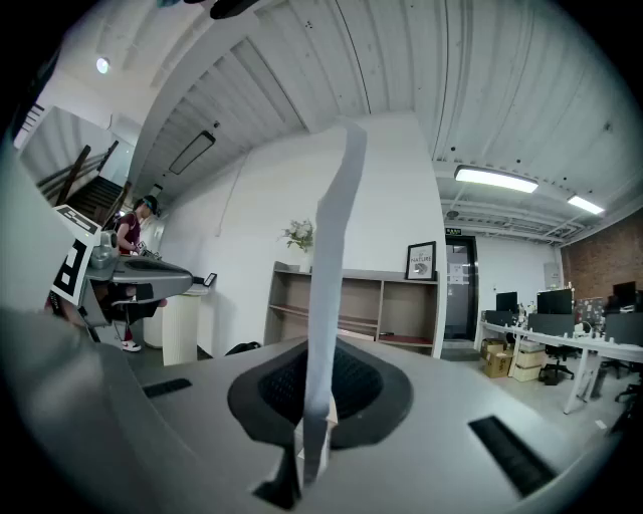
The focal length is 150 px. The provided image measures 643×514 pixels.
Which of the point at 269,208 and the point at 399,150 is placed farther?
the point at 269,208

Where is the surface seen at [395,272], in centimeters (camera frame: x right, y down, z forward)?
(39.9, 7.7, 79.5)

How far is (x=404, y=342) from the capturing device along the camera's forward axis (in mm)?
591

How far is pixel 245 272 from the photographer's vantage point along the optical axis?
47.38 inches

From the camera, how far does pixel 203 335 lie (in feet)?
4.084

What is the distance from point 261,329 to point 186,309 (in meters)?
0.625

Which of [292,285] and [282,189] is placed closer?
[292,285]

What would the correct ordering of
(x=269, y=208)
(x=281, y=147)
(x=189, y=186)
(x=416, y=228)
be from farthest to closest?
(x=189, y=186) → (x=281, y=147) → (x=269, y=208) → (x=416, y=228)

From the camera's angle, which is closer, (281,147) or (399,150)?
(399,150)

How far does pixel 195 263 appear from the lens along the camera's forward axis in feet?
5.208

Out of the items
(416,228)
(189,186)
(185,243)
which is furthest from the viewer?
(189,186)

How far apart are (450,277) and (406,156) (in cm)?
286.3

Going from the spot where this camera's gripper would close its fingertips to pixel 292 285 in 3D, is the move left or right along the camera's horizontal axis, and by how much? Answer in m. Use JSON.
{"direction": "left", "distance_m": 0.200}

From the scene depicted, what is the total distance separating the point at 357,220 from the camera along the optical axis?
957 millimetres

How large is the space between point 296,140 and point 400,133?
1.103 m

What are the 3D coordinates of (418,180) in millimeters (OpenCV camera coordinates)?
(650, -539, 872)

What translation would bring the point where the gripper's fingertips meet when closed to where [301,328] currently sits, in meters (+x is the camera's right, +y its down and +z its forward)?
(-0.128, 0.384, 0.786)

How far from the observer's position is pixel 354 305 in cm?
83.4

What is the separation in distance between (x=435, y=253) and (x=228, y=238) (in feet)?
5.656

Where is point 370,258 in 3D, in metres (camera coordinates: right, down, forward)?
(0.274, -0.002, 0.868)

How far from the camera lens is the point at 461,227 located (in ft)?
8.661

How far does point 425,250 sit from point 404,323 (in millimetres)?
398

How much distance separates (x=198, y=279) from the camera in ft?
4.318

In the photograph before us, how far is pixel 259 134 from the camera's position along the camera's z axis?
1606 millimetres

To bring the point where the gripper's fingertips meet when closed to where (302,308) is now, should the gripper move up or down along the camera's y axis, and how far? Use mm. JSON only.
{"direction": "down", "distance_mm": 258}

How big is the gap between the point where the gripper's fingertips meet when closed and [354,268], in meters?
0.803

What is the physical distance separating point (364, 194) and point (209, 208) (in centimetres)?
207.4
